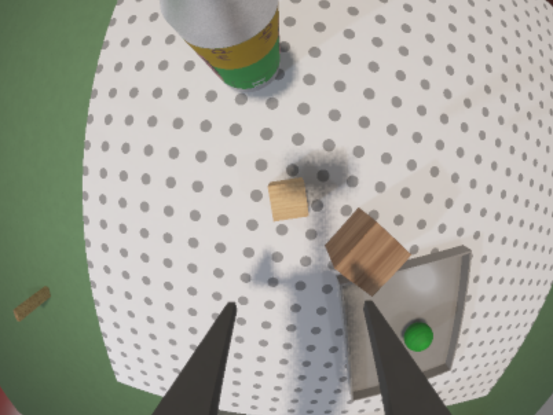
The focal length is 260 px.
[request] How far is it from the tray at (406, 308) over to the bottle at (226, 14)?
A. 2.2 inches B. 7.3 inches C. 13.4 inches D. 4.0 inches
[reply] C
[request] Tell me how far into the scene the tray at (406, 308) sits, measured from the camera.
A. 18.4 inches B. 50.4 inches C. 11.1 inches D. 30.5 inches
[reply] C
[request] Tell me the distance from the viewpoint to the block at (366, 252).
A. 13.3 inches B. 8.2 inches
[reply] B
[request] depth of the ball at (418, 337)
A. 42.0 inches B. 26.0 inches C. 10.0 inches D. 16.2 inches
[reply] C
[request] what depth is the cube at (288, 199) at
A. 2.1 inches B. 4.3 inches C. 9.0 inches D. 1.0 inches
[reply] C
